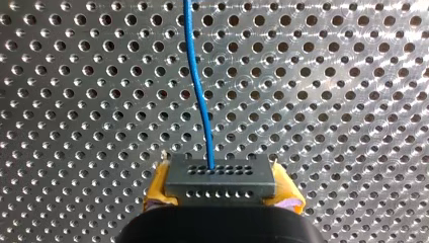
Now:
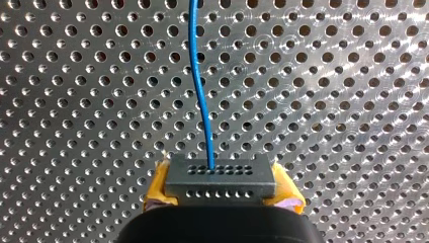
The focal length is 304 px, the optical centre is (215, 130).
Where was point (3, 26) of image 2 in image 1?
out of view
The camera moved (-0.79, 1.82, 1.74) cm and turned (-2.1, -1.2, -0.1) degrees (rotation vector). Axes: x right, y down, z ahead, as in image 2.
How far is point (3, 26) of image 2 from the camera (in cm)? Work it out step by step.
Same point in image 1: out of view, so can't triangulate
Depth by eye: about 24.0 cm
